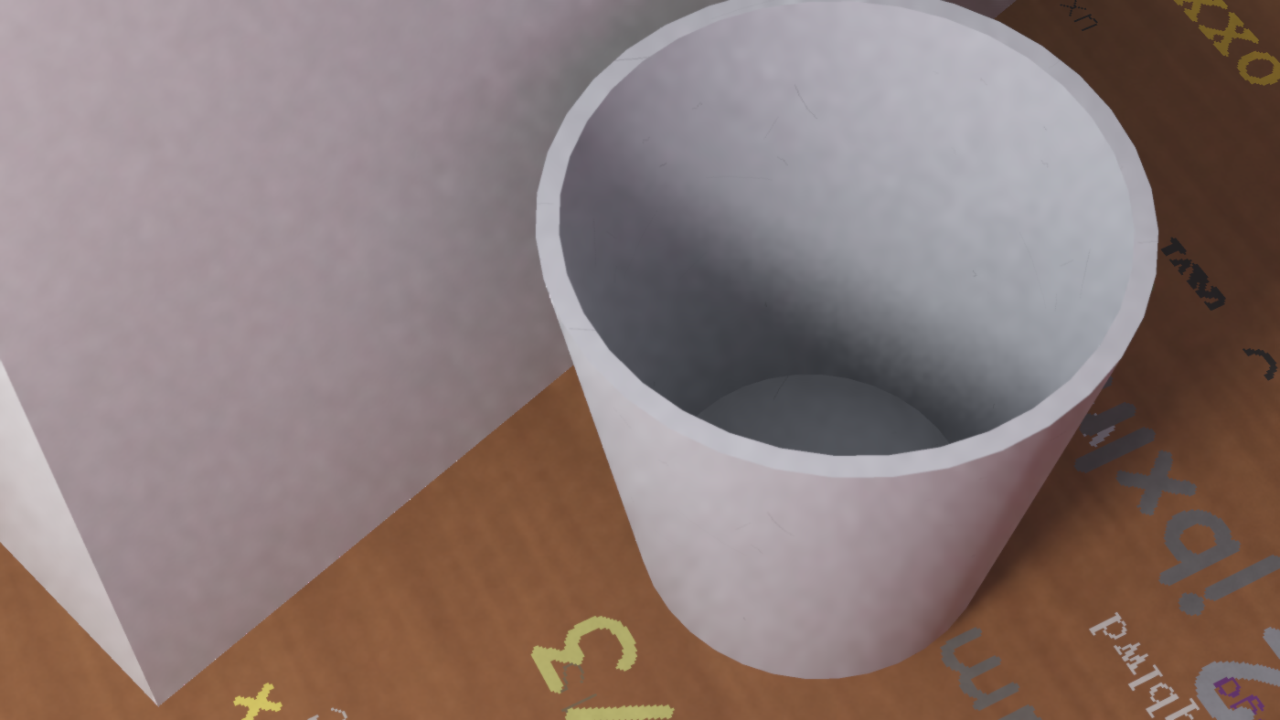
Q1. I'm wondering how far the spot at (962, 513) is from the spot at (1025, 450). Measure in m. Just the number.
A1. 0.015

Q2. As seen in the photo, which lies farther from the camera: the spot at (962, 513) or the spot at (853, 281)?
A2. spot at (853, 281)

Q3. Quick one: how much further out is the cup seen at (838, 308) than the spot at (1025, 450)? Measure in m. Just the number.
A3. 0.079

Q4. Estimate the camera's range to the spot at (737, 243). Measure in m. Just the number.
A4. 0.332

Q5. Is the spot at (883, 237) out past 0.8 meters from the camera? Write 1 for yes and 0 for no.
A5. 0

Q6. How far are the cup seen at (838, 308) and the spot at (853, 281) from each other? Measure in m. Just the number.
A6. 0.006

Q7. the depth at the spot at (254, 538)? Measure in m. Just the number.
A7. 0.321

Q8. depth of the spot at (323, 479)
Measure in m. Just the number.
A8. 0.325

